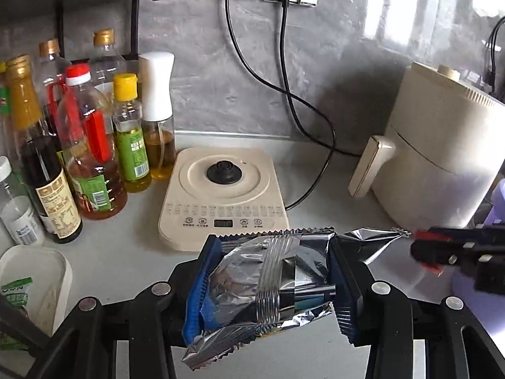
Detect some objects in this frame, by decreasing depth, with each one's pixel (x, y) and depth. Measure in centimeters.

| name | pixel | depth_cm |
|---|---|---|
| yellow-capped bottle | [131, 149] | 33.9 |
| beige electric kettle base | [195, 207] | 33.6 |
| white-capped clear bottle | [156, 67] | 31.4 |
| white-capped clear bottle | [106, 62] | 30.2 |
| red-capped plastic bottle | [83, 122] | 25.0 |

